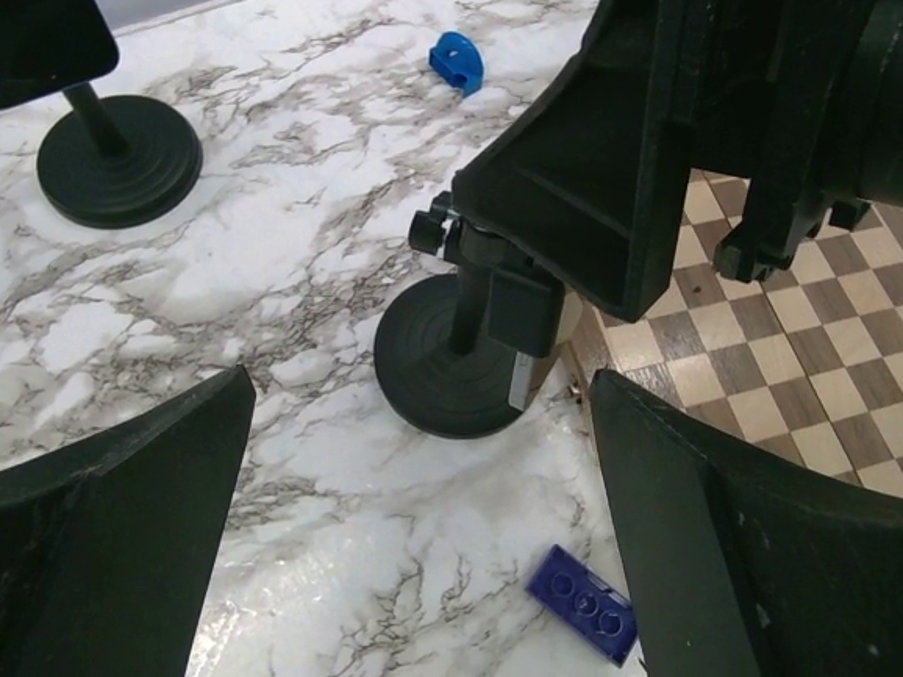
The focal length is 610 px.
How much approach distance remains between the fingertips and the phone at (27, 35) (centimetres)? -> 19.5 cm
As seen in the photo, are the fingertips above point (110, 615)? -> yes
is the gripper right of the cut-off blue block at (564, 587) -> no
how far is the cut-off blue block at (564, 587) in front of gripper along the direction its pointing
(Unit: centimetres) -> 1.9 cm
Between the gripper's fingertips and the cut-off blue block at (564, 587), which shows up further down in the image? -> the cut-off blue block at (564, 587)
